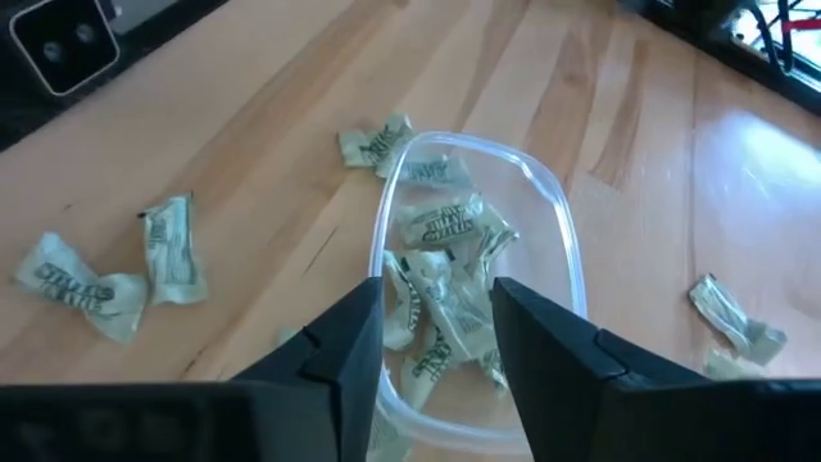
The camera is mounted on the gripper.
Of the pale wrapper at (55, 275) and the packet at (757, 339), the fingers are closer to the pale wrapper.
